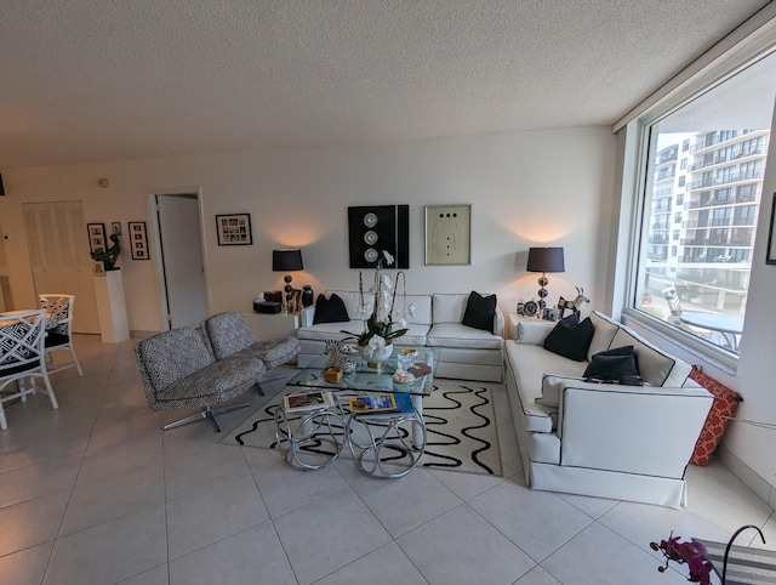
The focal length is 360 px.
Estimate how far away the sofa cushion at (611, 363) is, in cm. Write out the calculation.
Edge pixels: (582, 376), (638, 365)
Real size ≈ 34.8 cm
Size in the image = √((638 − 582)² + (376 − 365)²) = 57 px
Distance from the camera = focal length × real size / size in the image = 360 × 34.8 / 57 = 219.8 cm
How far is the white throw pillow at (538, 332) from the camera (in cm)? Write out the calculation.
Edge pixels: (517, 325), (552, 329)
Real size ≈ 33.2 cm
Size in the image = √((552 − 517)² + (329 − 325)²) = 35 px
Distance from the camera = focal length × real size / size in the image = 360 × 33.2 / 35 = 341.5 cm
